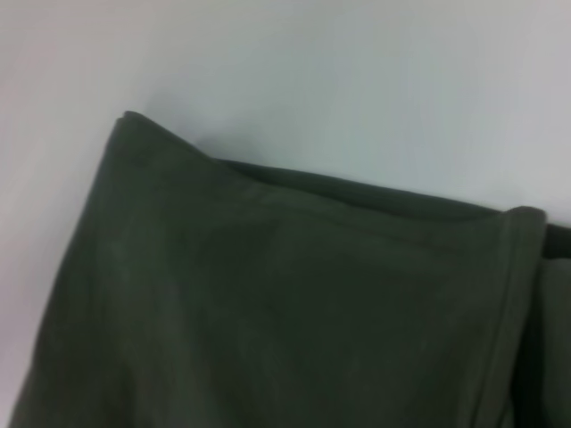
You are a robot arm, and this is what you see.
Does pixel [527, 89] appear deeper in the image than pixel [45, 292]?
no
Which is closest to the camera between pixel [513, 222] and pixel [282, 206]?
pixel [513, 222]
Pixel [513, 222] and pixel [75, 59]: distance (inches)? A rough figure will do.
13 inches
